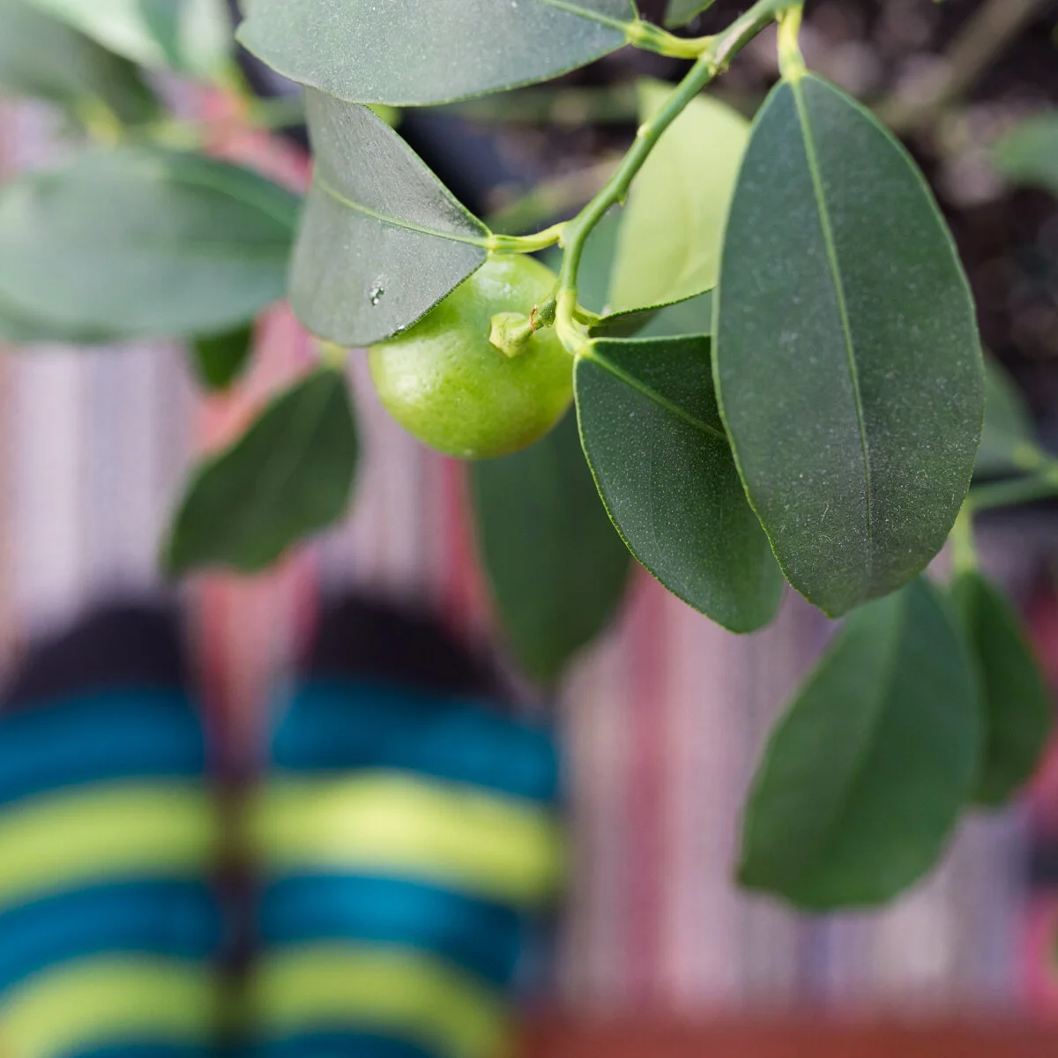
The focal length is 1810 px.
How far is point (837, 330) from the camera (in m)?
0.218
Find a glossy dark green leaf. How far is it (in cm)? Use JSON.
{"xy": [845, 350], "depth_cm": 21.9}
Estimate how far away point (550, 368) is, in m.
0.246
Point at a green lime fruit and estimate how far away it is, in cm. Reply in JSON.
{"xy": [474, 369], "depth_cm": 24.4}
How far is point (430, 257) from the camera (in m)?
0.235
